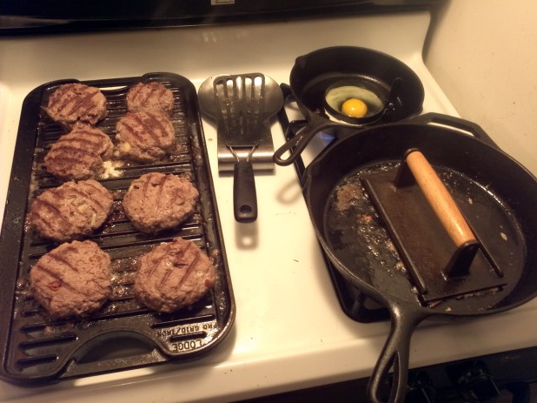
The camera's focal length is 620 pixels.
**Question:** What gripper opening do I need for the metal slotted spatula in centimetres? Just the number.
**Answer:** 7.6

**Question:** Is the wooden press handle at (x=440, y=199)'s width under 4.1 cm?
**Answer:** Yes.

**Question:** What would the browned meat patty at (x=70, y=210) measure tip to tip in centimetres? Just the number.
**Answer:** 10.9

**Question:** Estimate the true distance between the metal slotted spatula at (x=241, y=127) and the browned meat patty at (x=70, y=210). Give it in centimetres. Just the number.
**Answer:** 27.4

